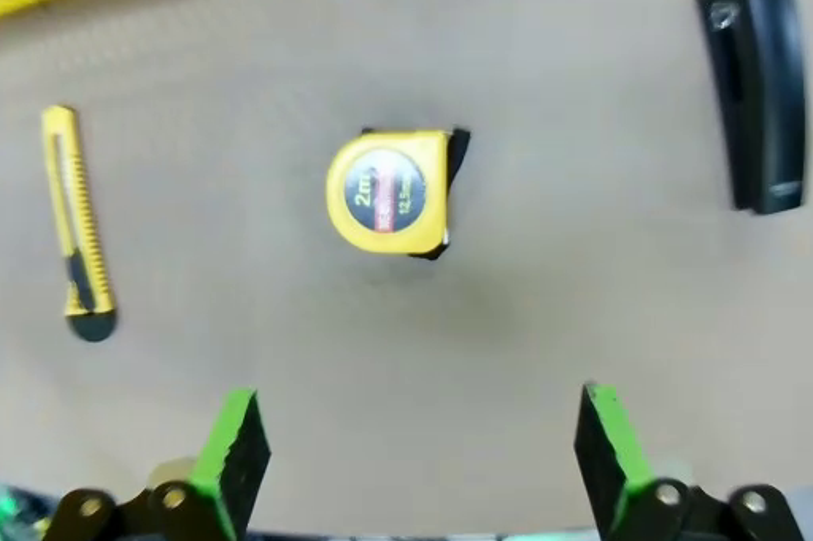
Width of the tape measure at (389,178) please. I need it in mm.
About 58 millimeters
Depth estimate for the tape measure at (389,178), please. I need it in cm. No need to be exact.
About 27 centimeters
